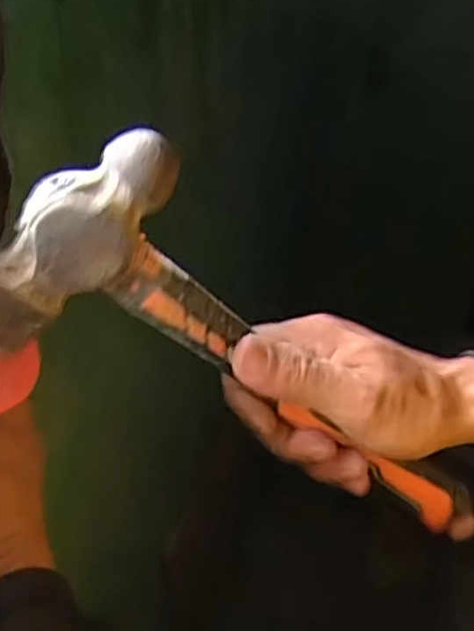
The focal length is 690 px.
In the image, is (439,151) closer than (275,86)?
No

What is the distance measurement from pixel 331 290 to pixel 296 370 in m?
1.490

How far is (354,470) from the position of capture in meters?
0.357

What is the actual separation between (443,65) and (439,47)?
57 millimetres

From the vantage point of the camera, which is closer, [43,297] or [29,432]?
[43,297]

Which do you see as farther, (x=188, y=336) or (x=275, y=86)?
(x=275, y=86)

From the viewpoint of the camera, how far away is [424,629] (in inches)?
57.70

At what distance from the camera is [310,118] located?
1.279 meters

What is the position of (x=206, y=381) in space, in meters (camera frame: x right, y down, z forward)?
(-0.062, 0.136, 1.402)

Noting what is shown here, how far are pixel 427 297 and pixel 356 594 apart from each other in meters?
0.772

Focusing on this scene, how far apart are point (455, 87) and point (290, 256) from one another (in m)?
0.534

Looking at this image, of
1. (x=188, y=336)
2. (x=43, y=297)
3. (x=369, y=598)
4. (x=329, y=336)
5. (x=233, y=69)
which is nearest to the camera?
(x=43, y=297)

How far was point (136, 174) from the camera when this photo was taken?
0.263 metres

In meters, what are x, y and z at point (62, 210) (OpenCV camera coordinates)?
(-0.064, -0.039, 0.256)

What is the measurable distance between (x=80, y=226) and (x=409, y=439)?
0.182 meters

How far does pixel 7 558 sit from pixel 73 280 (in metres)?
0.127

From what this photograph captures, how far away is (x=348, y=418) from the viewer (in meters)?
0.317

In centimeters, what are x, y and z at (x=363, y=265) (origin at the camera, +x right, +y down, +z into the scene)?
(32.0, -12.7, 174.1)

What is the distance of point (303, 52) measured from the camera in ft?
3.528

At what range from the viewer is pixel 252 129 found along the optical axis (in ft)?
4.070

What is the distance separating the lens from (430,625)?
1.468 metres

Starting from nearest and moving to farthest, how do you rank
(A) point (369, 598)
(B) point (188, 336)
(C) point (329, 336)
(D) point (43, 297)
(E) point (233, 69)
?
(D) point (43, 297)
(B) point (188, 336)
(C) point (329, 336)
(E) point (233, 69)
(A) point (369, 598)

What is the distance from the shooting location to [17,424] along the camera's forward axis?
31.4 cm
